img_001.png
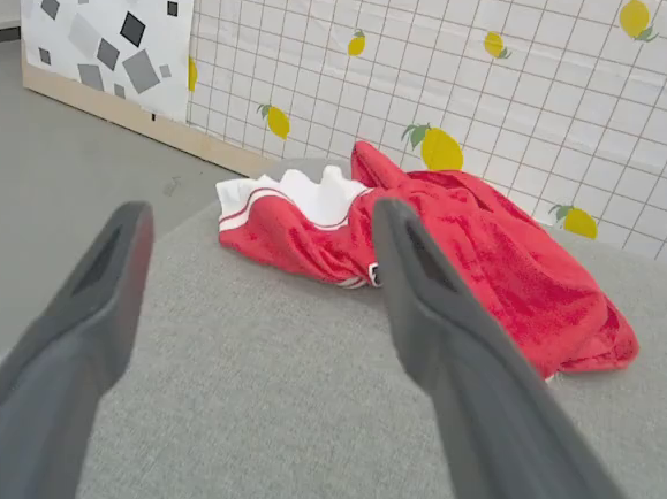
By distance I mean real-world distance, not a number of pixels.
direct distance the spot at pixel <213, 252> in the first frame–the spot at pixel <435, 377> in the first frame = 35.4 cm
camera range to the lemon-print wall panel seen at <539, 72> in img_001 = 95.2 cm
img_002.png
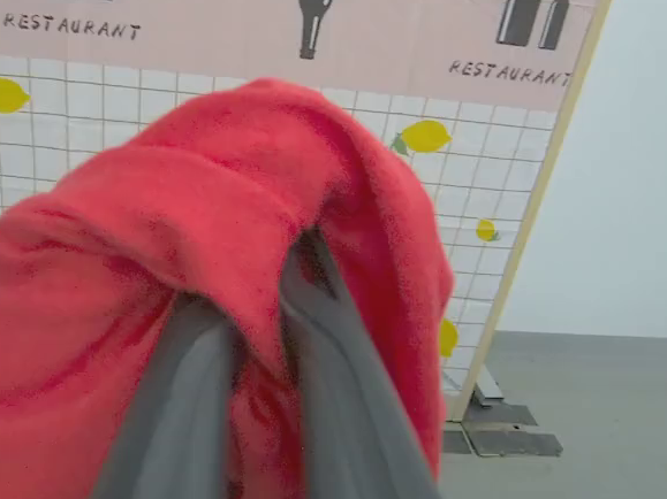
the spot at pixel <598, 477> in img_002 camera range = 111.3 cm
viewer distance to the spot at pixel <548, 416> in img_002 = 121.4 cm
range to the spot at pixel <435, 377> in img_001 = 8.6 cm
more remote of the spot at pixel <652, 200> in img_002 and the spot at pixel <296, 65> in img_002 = the spot at pixel <652, 200> in img_002
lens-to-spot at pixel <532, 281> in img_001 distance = 36.2 cm
